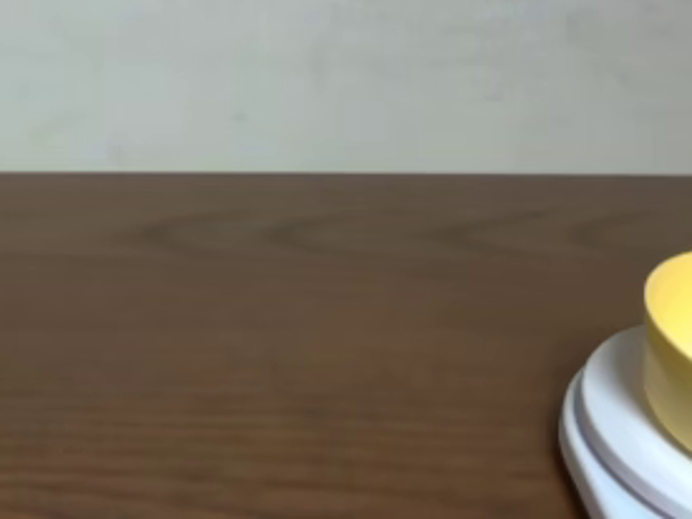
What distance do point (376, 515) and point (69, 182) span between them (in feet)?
1.200

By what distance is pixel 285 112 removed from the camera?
0.597 metres

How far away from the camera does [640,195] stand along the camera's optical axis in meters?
0.627

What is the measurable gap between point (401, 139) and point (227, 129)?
12.8cm

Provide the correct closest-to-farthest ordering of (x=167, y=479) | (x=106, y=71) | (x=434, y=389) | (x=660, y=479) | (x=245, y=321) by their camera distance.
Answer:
(x=660, y=479)
(x=167, y=479)
(x=434, y=389)
(x=245, y=321)
(x=106, y=71)

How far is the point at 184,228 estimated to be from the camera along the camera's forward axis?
1.741 feet

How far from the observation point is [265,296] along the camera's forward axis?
0.464m

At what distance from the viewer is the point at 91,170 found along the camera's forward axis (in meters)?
0.596

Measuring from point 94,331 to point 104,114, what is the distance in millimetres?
217

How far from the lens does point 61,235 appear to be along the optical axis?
1.668 feet

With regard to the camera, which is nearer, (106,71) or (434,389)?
(434,389)

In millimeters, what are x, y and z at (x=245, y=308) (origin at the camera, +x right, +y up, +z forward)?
(-56, -27, 449)

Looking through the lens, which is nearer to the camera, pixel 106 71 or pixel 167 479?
pixel 167 479

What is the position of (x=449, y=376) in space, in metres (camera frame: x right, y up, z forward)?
(0.051, -0.059, 0.408)

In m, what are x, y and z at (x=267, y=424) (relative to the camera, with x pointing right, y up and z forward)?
(-0.036, -0.075, 0.366)

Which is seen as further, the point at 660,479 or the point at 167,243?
the point at 167,243

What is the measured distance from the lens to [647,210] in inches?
23.78

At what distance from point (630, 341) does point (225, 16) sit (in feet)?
1.138

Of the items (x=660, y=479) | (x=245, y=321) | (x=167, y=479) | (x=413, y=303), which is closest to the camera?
(x=660, y=479)

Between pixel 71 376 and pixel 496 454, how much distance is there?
7.96 inches

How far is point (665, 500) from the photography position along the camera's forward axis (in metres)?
0.296

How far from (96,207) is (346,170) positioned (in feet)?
0.611

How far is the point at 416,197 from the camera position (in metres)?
0.596
